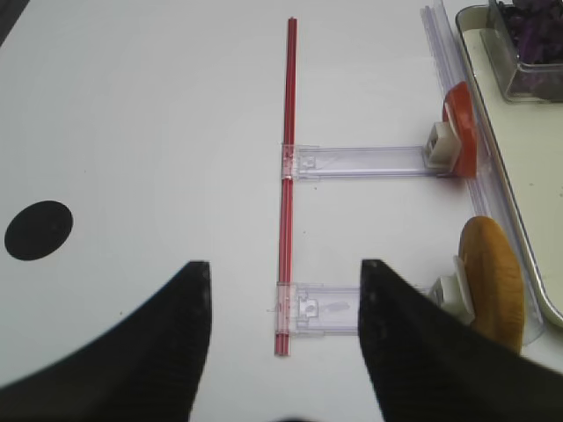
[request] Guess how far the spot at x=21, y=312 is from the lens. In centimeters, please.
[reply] It's 34.8 cm away.
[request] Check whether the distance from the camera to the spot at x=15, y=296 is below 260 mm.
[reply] no
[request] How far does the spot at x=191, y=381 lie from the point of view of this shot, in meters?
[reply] About 0.101 m.
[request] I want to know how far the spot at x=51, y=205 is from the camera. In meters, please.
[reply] Roughly 0.405 m.
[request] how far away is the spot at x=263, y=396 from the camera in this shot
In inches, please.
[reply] Roughly 11.8 in.
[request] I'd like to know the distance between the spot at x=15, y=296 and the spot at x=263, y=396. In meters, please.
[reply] About 0.220 m, straight-line.
